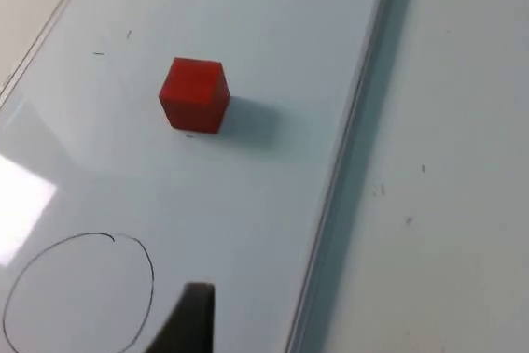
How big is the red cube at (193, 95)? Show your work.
Real size ~ 7.0 cm
Endpoints: (190, 131), (198, 60)
Size in pixels = sqrt((198 - 190)**2 + (131 - 60)**2) = 71 px
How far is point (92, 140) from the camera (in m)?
0.58
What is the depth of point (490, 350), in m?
0.41
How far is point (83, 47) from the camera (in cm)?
65.0
